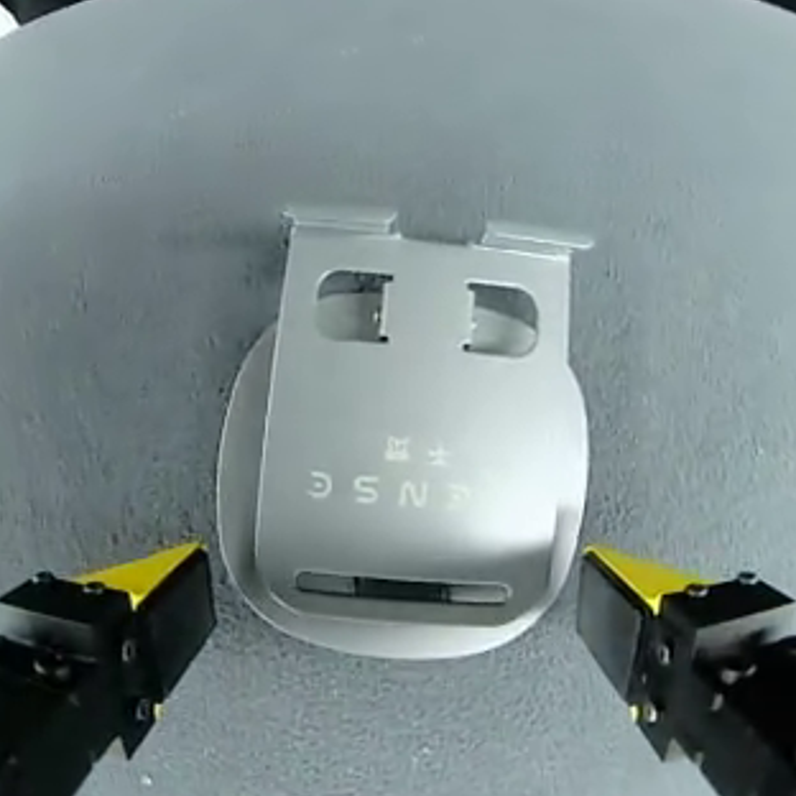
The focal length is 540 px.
**Let me know whether the silver metal phone stand exceeds 1 inch in width. Reply YES or NO.**
YES

